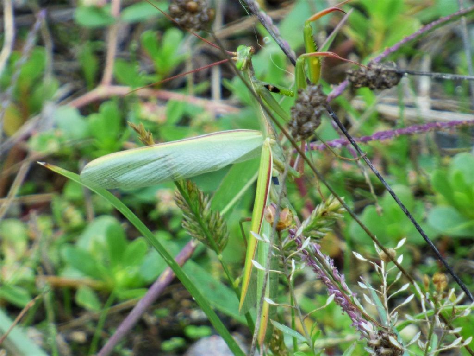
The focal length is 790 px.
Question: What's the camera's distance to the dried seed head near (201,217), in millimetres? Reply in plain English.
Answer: Relative to the camera, the dried seed head near (201,217) sits at a depth of 205 millimetres.

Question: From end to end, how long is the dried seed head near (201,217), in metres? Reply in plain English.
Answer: The longest measurement of the dried seed head near (201,217) is around 0.021 metres.

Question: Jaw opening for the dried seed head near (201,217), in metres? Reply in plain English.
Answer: Edge to edge, the dried seed head near (201,217) spans 0.010 metres.

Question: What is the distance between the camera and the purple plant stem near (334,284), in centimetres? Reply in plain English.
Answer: Seen from the camera, the purple plant stem near (334,284) lies at a depth of 18.6 centimetres.

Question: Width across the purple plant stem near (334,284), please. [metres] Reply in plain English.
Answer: The width of the purple plant stem near (334,284) is 0.005 metres.

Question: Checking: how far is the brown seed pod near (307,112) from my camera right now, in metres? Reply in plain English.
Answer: Relative to the camera, the brown seed pod near (307,112) sits at a depth of 0.172 metres.

